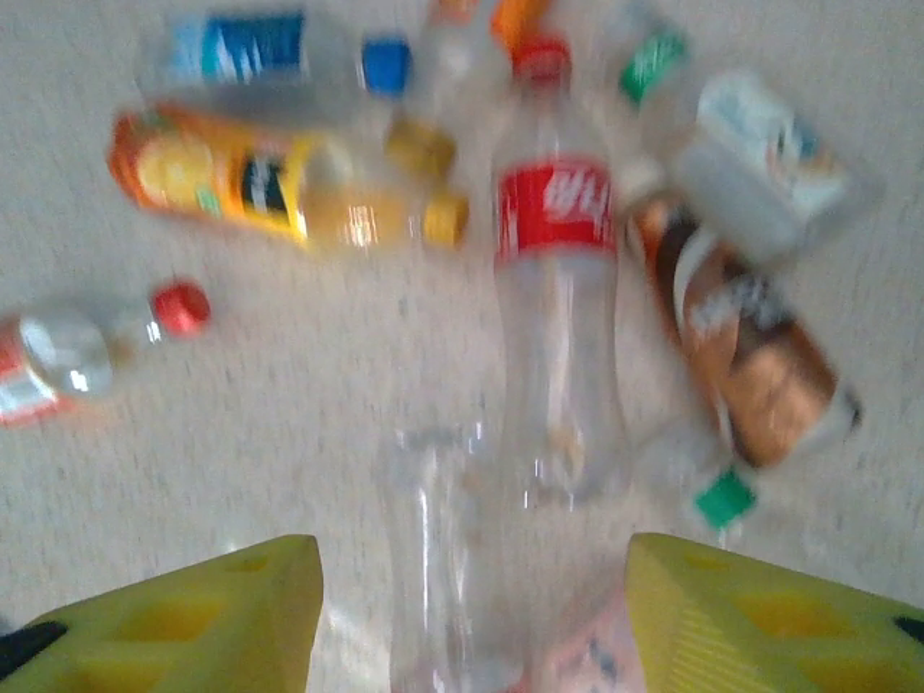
Q: If I poke the right side of the red cap at [181, 306], as seen in the image, does it move closer to the white cap at [643, 176]?
A: no
Q: If the image is revealed gradually from the bottom up, which of the red cap at [181, 306] or the white cap at [643, 176] appears first?
A: the red cap
Q: If this photo were mirrored by mistake, on which side of the red cap at [181, 306] would the white cap at [643, 176] appear, right or left?
A: left
